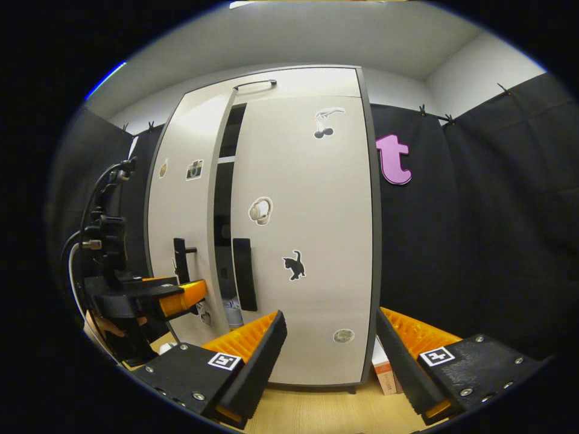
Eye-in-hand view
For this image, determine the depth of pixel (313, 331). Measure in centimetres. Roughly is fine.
It's about 30 centimetres away.
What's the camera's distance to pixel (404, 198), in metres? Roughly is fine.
0.66 metres, roughly.
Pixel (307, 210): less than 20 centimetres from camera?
no
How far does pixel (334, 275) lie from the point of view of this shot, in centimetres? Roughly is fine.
About 30 centimetres from the camera.
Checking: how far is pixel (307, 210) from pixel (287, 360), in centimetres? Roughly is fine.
I get 35 centimetres.
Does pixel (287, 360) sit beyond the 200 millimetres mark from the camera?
yes
